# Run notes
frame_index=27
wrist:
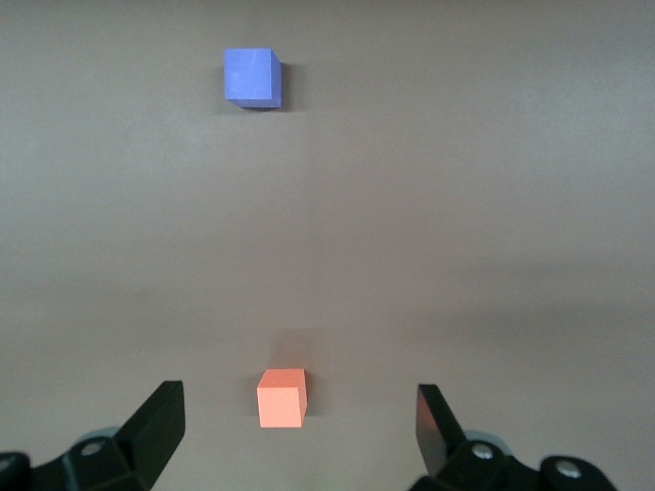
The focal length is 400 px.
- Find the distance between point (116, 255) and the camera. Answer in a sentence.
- Point (116, 255) appears at a camera distance of 60.7 cm.
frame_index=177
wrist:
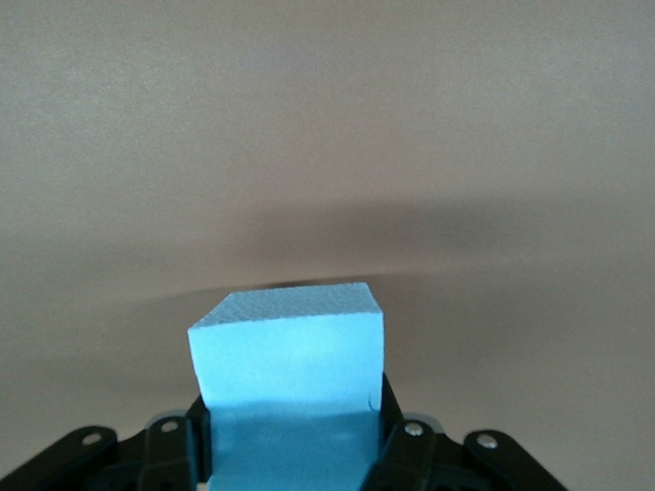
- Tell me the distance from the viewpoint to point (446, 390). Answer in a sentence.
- Point (446, 390) sits 23.5 cm from the camera.
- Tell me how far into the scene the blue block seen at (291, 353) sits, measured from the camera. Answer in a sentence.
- From the lens, the blue block seen at (291, 353) is about 13.8 cm away.
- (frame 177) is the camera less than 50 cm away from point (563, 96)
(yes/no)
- yes
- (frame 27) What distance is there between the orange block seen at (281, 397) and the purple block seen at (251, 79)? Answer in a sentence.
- In the real scene, the orange block seen at (281, 397) and the purple block seen at (251, 79) are separated by 43.0 cm, point to point.
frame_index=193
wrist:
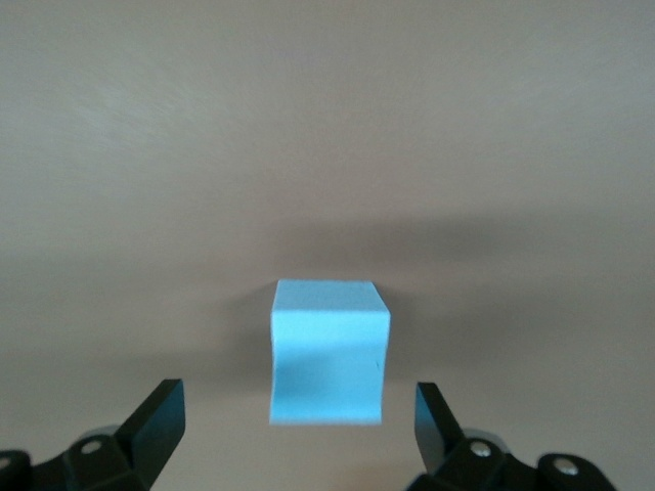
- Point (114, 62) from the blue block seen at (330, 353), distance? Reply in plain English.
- Straight-line distance, point (114, 62) to the blue block seen at (330, 353): 20.7 cm.
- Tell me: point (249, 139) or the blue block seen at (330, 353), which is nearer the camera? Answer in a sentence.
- Checking point (249, 139) against the blue block seen at (330, 353), the one with less depth is the blue block seen at (330, 353).
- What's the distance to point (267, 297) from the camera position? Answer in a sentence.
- Along the camera's viewing axis, point (267, 297) is 26.0 cm out.
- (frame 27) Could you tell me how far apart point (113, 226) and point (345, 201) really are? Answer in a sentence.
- The estimated distance from point (345, 201) to point (113, 226) is 35.5 cm.
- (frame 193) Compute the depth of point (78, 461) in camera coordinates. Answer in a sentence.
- Point (78, 461) has a depth from the camera of 9.9 cm.
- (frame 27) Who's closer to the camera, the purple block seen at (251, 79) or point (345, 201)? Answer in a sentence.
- Comparing how far the purple block seen at (251, 79) and point (345, 201) are from the camera, the nearer is the purple block seen at (251, 79).
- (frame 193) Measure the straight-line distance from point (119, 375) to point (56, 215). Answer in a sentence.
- The actual distance between point (119, 375) and point (56, 215) is close to 11.1 cm.
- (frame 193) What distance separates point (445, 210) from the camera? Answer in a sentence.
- Point (445, 210) sits 25.8 cm from the camera.
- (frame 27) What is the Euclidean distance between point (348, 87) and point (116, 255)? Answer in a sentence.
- The distance separating point (348, 87) and point (116, 255) is roughly 42.9 cm.
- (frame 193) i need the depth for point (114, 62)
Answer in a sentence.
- Point (114, 62) lies at roughly 22.9 cm from the camera.
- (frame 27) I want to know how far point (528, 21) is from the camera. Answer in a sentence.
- Point (528, 21) sits 51.1 cm from the camera.
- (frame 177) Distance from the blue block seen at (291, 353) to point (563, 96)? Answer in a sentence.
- The straight-line distance between point (563, 96) and the blue block seen at (291, 353) is 19.3 cm.
